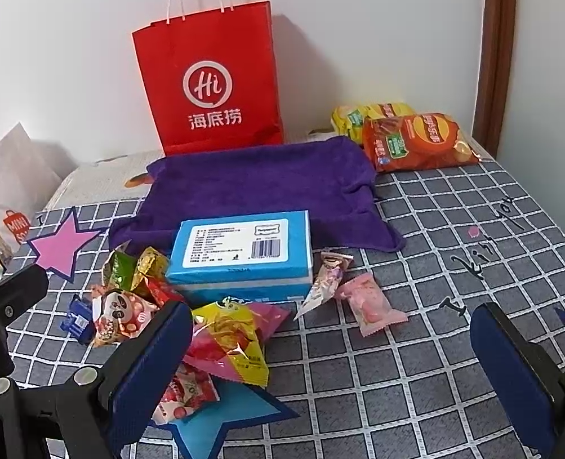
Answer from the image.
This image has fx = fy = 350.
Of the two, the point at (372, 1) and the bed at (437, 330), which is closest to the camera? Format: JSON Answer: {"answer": "bed at (437, 330)"}
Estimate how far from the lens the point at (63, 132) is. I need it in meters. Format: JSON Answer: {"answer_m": 0.676}
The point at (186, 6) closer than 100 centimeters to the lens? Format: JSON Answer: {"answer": true}
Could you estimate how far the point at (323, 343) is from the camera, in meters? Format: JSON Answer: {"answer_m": 0.331}
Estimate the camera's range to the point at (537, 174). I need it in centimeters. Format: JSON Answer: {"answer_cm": 56.7}
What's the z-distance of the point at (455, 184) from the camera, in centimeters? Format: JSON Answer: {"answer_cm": 49.6}
